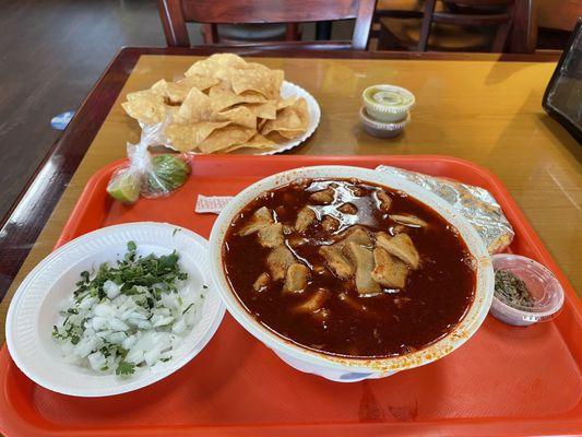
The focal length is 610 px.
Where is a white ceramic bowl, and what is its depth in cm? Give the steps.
Location: (341, 363)
Opposite edges: (210, 256), (489, 306)
Apparent size = sqrt((489 - 210)^2 + (306 - 256)^2) = 283 px
True size ≈ 19.1 cm
Depth = focal length * true size / apparent size = 610 * 19.1 / 283 = 41.2 cm
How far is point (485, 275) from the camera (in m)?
0.436
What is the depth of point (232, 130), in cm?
65.8
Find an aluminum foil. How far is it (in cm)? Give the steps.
Location: (466, 205)
Opposite edges: (380, 165), (513, 235)
Apparent size = sqrt((513 - 380)^2 + (235 - 165)^2) = 150 px
True size ≈ 13.9 cm
Depth = focal length * true size / apparent size = 610 * 13.9 / 150 = 56.5 cm
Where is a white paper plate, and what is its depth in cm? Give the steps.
Location: (61, 285)
Opposite edges: (11, 351), (208, 255)
Apparent size = sqrt((208 - 11)^2 + (351 - 255)^2) = 219 px
True size ≈ 16.7 cm
Depth = focal length * true size / apparent size = 610 * 16.7 / 219 = 46.5 cm
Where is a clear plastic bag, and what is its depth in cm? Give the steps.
Location: (149, 169)
Opposite edges: (113, 197), (187, 154)
Apparent size = sqrt((187 - 113)^2 + (197 - 154)^2) = 86 px
True size ≈ 8.3 cm
Depth = focal length * true size / apparent size = 610 * 8.3 / 86 = 58.9 cm
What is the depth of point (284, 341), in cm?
40.5
